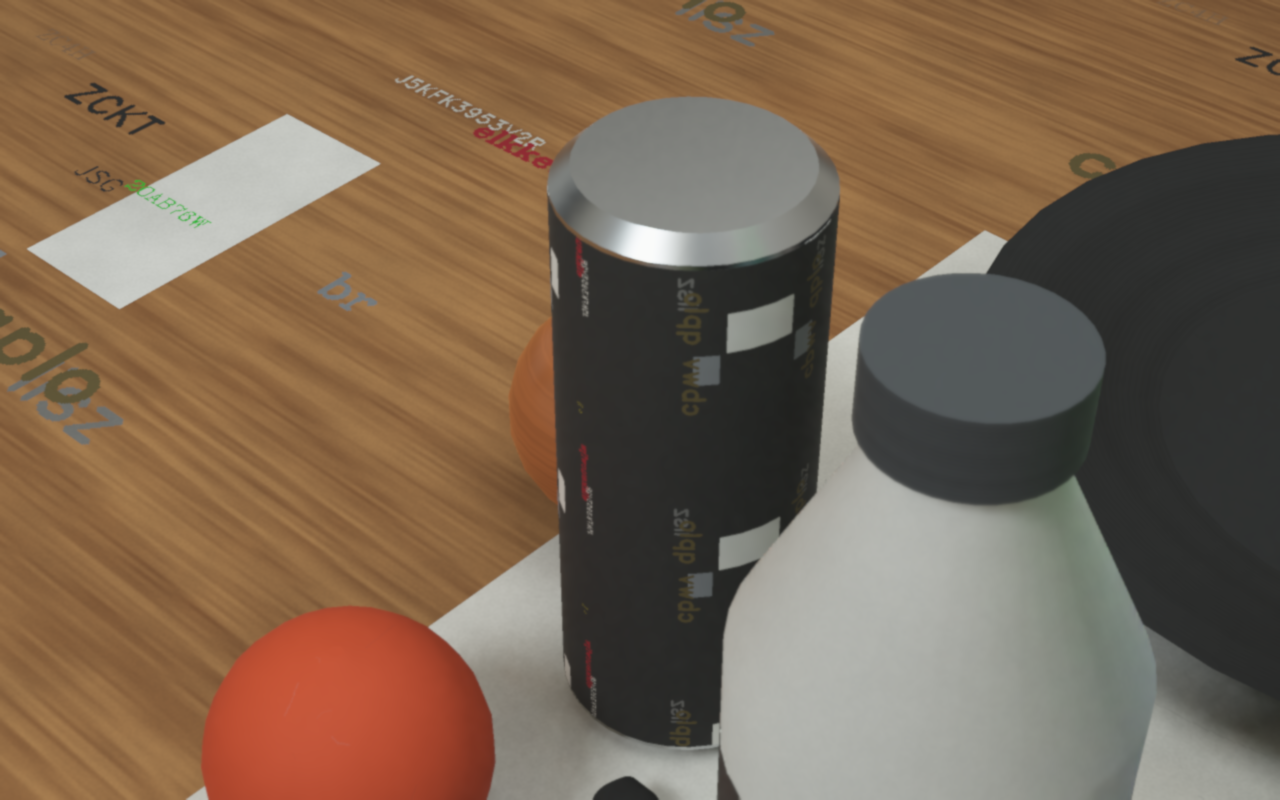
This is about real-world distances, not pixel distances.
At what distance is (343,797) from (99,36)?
38.4cm

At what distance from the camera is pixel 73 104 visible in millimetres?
631

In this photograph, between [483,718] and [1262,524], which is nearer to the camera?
[483,718]

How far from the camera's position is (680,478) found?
37.0 cm

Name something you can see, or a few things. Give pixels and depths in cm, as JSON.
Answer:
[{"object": "can", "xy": [681, 390], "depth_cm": 35.6}]

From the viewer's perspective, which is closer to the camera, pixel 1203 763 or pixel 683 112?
pixel 683 112

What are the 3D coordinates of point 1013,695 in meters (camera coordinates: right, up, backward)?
(0.047, -0.037, -0.251)

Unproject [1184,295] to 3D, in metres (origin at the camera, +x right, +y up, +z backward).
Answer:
(0.148, 0.028, -0.538)

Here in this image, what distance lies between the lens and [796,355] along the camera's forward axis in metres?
0.36

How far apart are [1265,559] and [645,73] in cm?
27.4

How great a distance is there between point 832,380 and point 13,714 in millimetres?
220

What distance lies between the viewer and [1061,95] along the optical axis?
636 mm

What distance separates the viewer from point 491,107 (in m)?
0.63

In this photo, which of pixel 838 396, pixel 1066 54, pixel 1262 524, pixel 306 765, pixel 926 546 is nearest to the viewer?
pixel 926 546

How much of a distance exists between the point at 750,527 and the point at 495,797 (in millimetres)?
85

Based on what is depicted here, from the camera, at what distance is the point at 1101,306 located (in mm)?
527

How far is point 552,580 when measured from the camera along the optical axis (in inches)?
18.25

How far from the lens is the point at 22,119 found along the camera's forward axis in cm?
62.4
